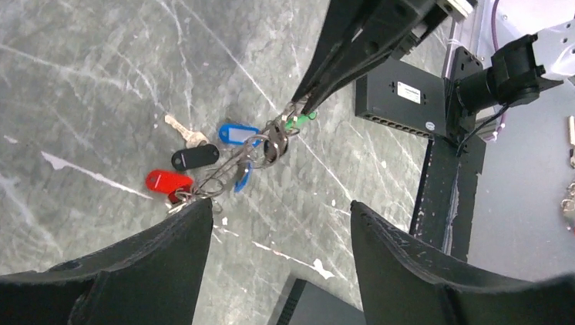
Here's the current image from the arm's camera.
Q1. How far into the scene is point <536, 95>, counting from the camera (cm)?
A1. roughly 47.0 cm

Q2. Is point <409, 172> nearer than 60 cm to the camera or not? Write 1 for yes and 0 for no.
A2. 1

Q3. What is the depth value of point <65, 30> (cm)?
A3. roughly 32.5 cm

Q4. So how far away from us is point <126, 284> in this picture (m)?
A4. roughly 0.074 m

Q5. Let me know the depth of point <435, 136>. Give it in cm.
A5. roughly 53.7 cm

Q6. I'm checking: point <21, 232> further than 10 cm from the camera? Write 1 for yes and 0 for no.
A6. 1

